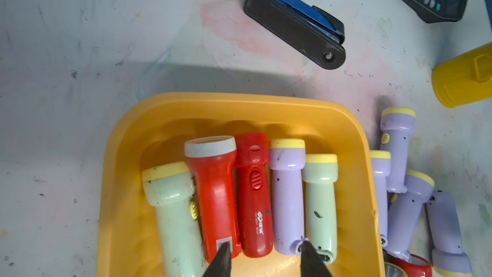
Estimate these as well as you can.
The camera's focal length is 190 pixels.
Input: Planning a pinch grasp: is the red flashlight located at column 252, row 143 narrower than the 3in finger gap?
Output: Yes
